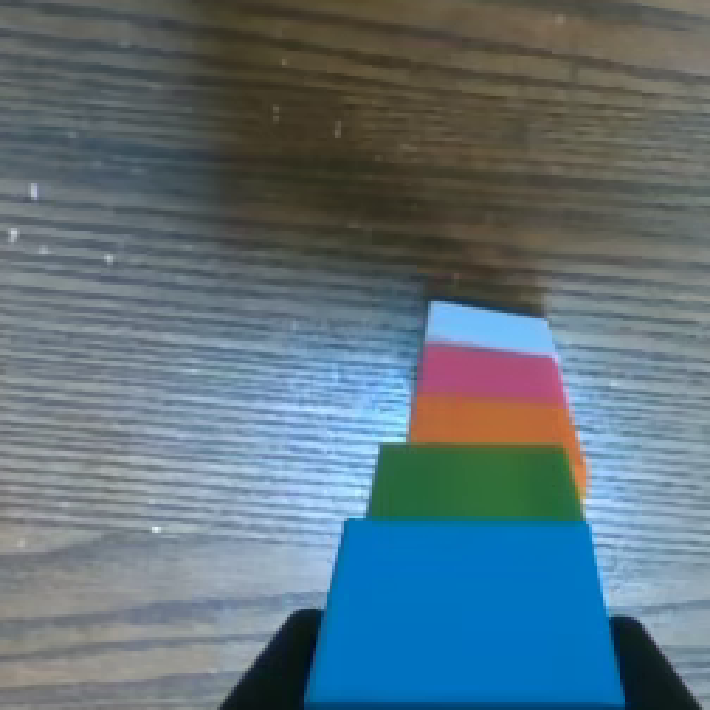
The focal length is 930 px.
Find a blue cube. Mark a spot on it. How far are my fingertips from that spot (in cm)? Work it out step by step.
Where the fingertips would meet: at (460, 668), depth ~ 9.9 cm
Blue cube: at (466, 697), depth ~ 7.4 cm
Ahead = object depth - fingertip depth = 7.4 - 9.9 = -2.5 cm
Right of the fingertips ~ 0.0 cm
Down from the fingertips ~ -0.5 cm
Total distance = sqrt(ahead**2 + right**2 + down**2) = sqrt((-2.5)**2 + 0.0**2 + (-0.5)**2) = 2.5 cm
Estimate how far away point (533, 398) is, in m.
0.16
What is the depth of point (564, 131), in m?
0.19
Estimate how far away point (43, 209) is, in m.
0.19
